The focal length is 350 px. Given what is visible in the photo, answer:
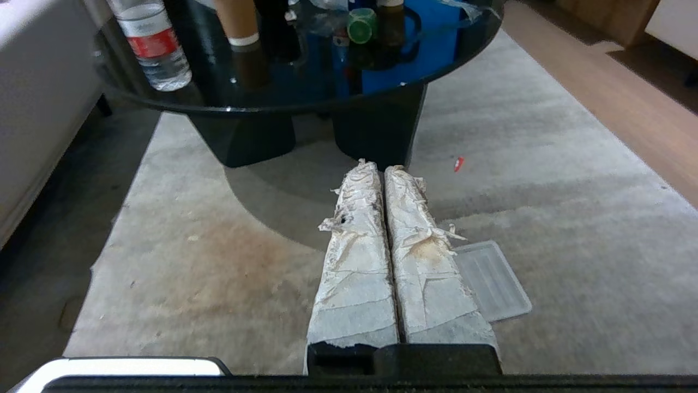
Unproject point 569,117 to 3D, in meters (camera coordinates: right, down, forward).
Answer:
(0.746, -0.274, 1.182)

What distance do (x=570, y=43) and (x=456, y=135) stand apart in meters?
0.872

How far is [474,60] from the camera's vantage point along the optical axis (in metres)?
1.483

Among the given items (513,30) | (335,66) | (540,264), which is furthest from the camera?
(513,30)

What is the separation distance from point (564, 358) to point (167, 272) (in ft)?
2.962

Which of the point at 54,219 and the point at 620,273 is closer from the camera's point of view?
the point at 620,273

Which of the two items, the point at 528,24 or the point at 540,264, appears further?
the point at 528,24

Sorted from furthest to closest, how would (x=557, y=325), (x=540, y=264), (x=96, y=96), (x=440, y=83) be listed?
(x=440, y=83) → (x=96, y=96) → (x=540, y=264) → (x=557, y=325)

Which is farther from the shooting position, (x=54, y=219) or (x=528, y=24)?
(x=528, y=24)

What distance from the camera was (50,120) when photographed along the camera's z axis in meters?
0.951

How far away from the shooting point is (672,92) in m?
1.244

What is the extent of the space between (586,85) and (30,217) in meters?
1.912

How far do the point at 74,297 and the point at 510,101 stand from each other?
56.94 inches

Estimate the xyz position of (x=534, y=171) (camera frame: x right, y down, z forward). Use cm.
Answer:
(54.1, -7.8, 102.1)

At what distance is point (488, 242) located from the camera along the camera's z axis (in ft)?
2.823

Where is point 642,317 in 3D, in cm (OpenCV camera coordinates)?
(60.7, 24.7, 71.9)

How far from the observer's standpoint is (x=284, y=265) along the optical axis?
33.97 inches

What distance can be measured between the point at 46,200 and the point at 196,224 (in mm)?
523

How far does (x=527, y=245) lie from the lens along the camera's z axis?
2.798 feet

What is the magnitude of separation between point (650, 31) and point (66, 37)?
6.656 ft

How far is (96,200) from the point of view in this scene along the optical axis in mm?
1062

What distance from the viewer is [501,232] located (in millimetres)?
883

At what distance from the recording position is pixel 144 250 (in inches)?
36.31
